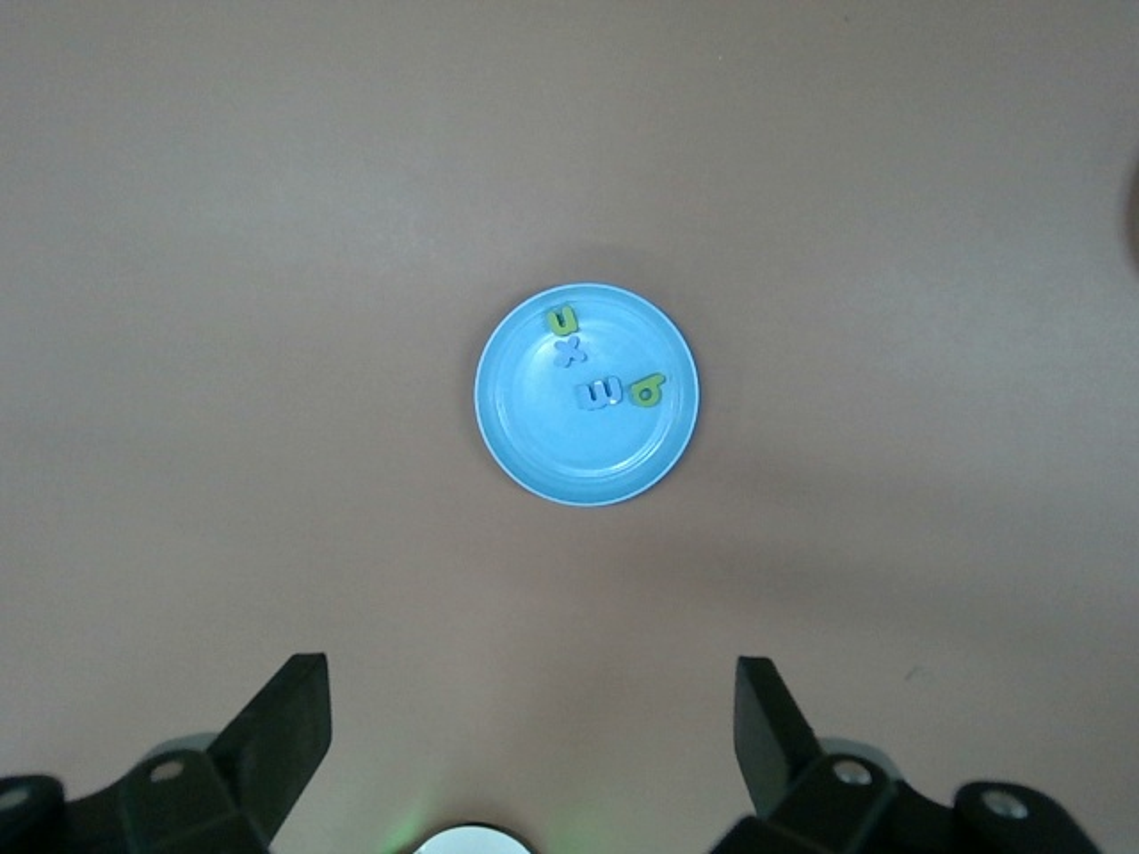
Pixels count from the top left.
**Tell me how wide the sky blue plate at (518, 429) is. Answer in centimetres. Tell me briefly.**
The breadth of the sky blue plate at (518, 429) is about 20.2 cm.

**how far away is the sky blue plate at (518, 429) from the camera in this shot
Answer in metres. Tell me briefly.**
Along the camera's viewing axis, the sky blue plate at (518, 429) is 0.639 m out.

